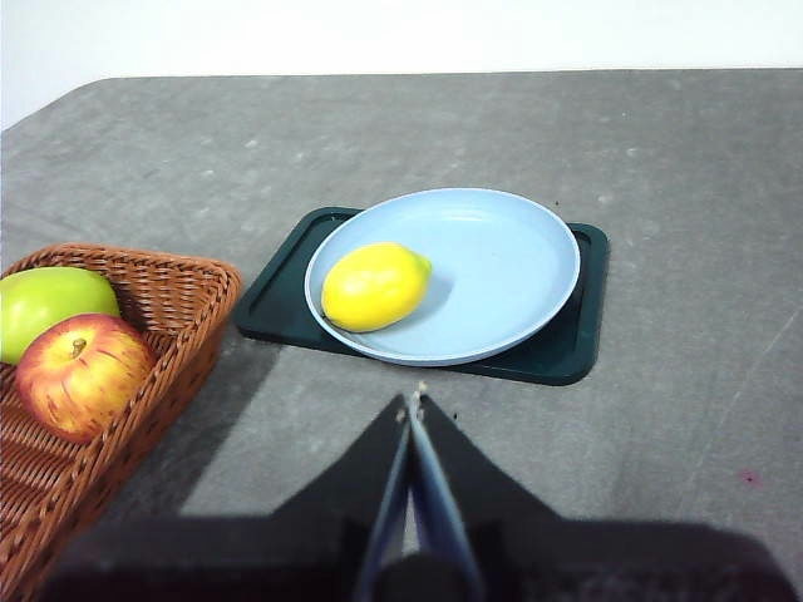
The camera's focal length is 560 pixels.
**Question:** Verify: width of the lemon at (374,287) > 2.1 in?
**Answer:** yes

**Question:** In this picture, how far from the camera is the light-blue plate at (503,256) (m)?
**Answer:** approximately 0.44 m

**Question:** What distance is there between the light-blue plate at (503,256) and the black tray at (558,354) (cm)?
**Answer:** approximately 10 cm

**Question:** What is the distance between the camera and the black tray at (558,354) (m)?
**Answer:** approximately 0.37 m

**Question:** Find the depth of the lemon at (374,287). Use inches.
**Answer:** approximately 14 in

